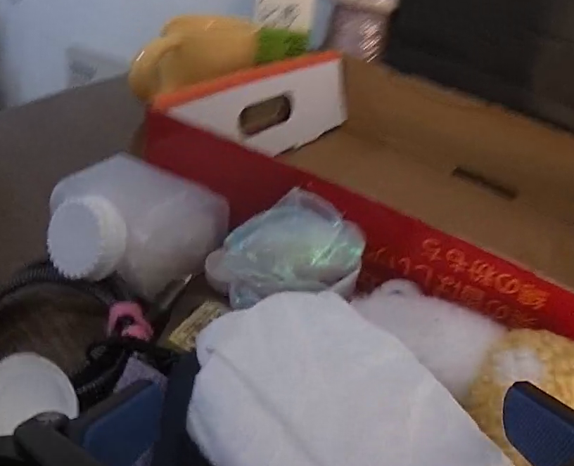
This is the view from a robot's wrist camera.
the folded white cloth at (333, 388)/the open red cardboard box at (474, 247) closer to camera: The folded white cloth.
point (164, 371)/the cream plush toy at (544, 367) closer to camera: The cream plush toy at (544, 367).
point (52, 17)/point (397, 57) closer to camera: Point (397, 57).
